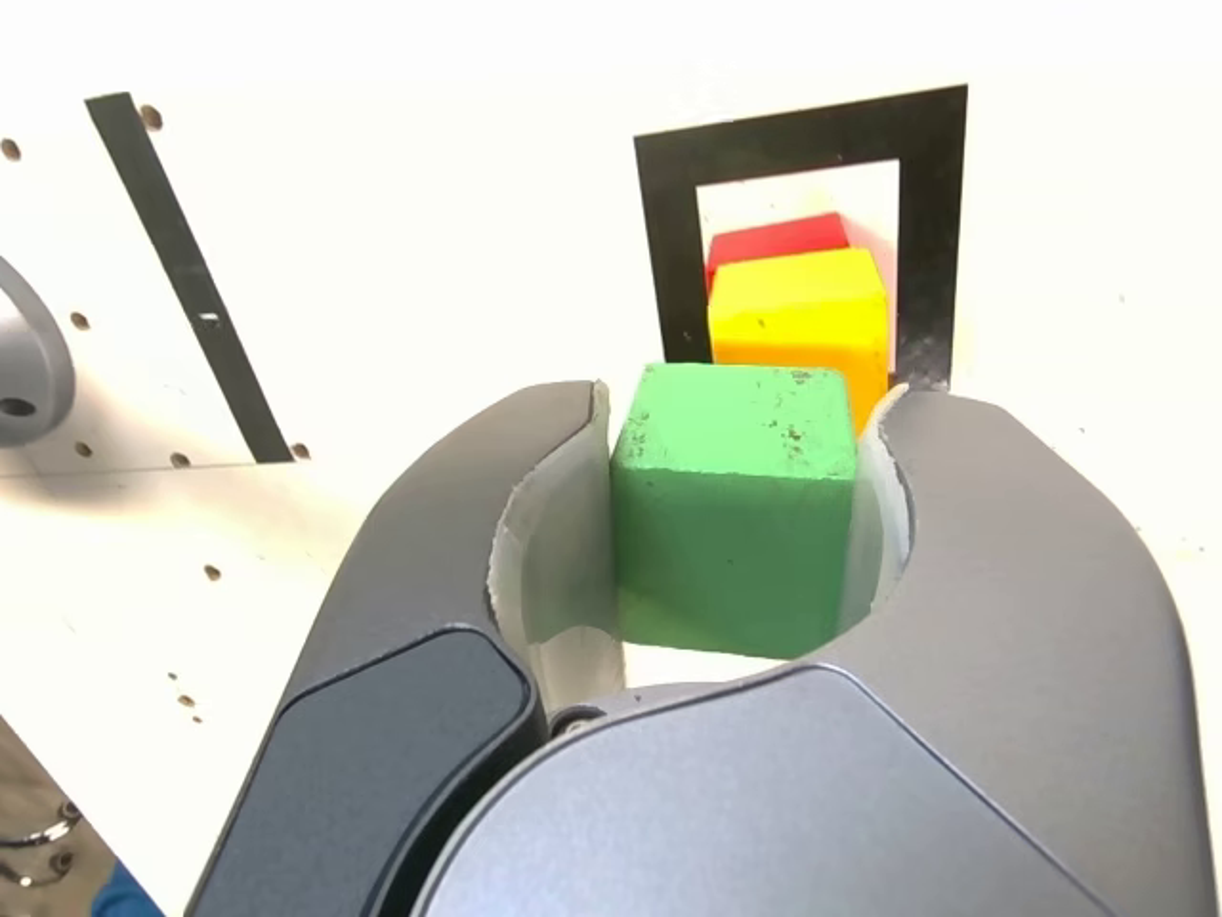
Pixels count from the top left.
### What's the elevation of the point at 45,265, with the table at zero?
0.000 metres

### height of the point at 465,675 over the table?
0.204 metres

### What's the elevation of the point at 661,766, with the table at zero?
0.214 metres

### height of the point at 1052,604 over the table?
0.194 metres

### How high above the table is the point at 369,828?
0.219 metres

